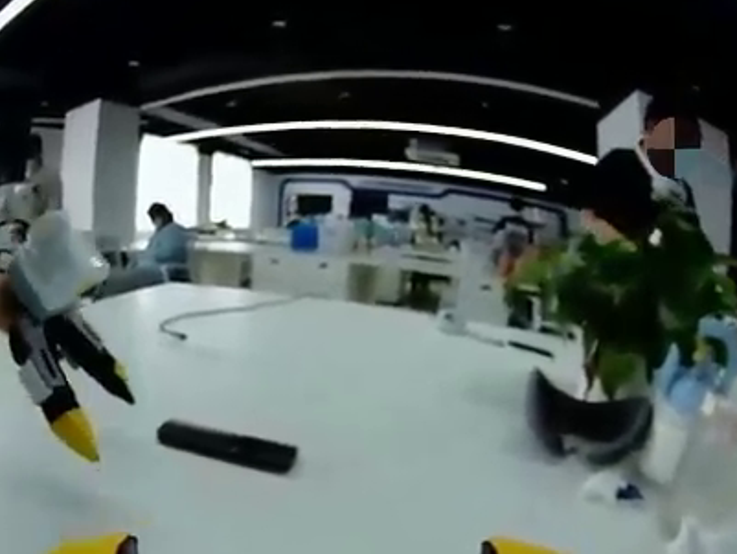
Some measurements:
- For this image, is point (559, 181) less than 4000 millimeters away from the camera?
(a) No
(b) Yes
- a
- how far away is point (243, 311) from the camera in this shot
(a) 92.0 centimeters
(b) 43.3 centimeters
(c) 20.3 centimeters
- a
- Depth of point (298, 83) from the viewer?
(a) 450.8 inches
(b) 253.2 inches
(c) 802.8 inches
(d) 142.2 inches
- d
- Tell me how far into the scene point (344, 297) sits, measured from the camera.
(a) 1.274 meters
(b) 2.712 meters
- b
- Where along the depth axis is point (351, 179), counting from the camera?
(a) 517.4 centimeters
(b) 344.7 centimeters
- a
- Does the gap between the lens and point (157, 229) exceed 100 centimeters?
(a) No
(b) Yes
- b
